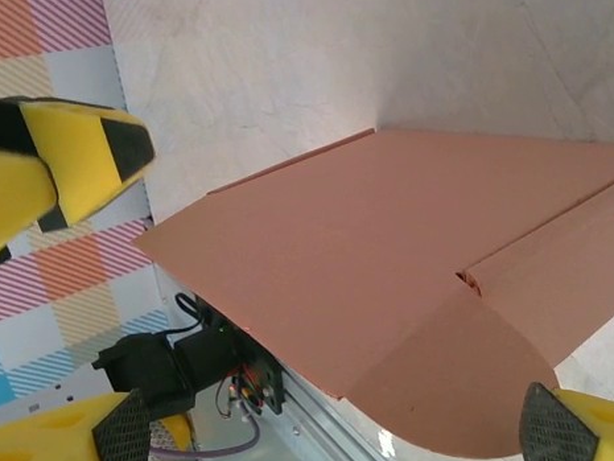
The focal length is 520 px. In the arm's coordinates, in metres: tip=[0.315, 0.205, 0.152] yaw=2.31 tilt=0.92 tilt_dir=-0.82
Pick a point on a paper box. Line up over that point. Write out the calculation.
Paper box: at (421, 272)
Spot straight below the gripper: (417, 367)
Error right in the picture ≈ -0.022 m
Error up in the picture ≈ 0.001 m
Picture right, in the arm's axes = (cos(yaw), sin(yaw)) = (cos(2.31), sin(2.31)) = (-0.674, 0.739)
Picture up, in the arm's axes = (-sin(yaw), cos(yaw)) = (-0.739, -0.674)
Move = error right * picture right + error up * picture up = -0.022 * (-0.674, 0.739) + 0.001 * (-0.739, -0.674) = (0.014, -0.017) m
Goal = tip + move = (0.315, 0.205) + (0.014, -0.017) = (0.329, 0.188) m
Distance to move = sqrt(0.014^2 + (-0.017)^2) = 0.022 m
Lined up before the move (within 0.02 m)? 0.022 >= 0.02, so no
